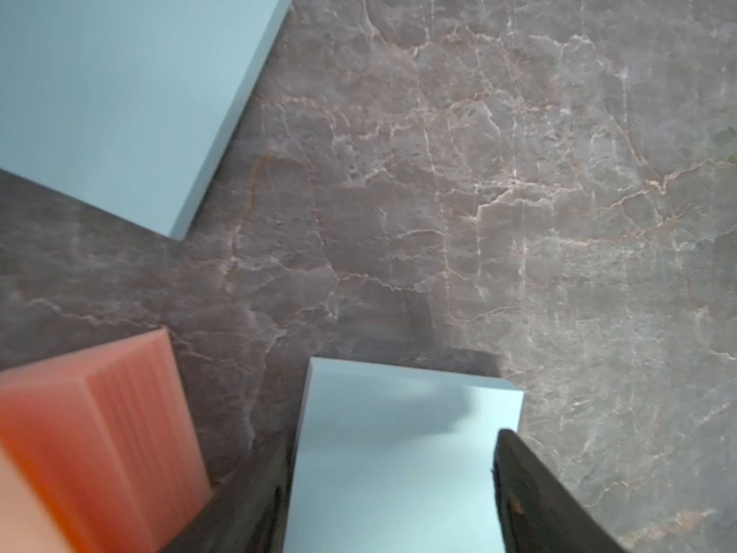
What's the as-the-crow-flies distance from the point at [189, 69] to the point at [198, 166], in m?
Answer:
0.023 m
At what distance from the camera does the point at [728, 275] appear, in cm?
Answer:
15.7 cm
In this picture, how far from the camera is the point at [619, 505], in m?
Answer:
0.141 m
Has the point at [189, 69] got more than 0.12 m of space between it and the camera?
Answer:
no
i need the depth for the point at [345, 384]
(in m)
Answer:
0.093 m
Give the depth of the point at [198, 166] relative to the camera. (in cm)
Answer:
8.4 cm
